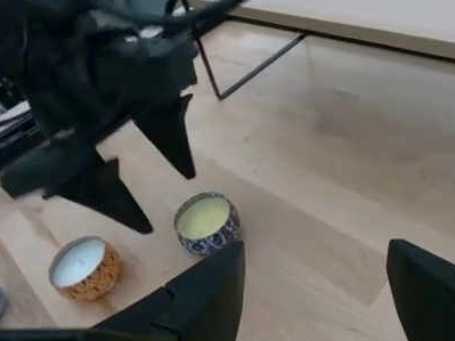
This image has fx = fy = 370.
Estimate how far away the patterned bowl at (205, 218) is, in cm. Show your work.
Real span ≈ 5.9 cm
Opposite edges: (178, 238), (234, 207)
Apparent span = √((234 - 178)² + (238 - 207)²) = 64 px
Depth = focal length · real span / apparent span = 370 · 5.9 / 64 = 34.1 cm
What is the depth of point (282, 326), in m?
0.301
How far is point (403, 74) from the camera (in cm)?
49.3
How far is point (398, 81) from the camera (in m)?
0.485
